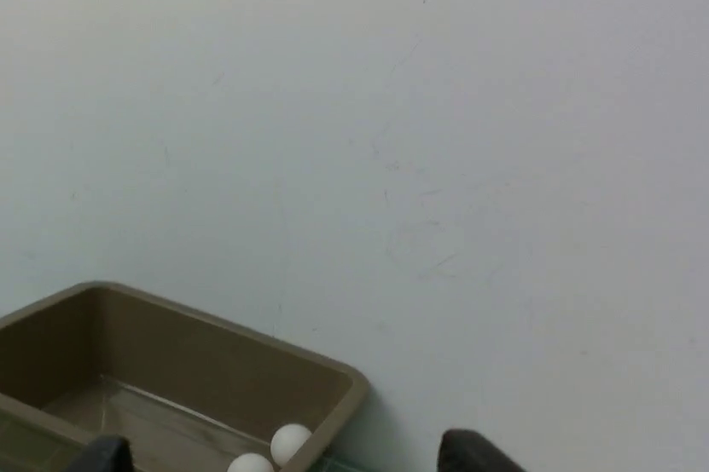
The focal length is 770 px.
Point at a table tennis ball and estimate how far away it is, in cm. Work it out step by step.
Location: (285, 436)
Endpoints: (272, 458), (301, 425)
Apparent span = √((301 − 272)² + (458 − 425)²) = 44 px
Physical span ≈ 3.4 cm
Depth = focal length × physical span ÷ apparent span = 770 × 3.4 ÷ 44 = 59.5 cm
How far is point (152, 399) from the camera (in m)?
0.706
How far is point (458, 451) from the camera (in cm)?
10.7
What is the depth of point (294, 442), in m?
0.601
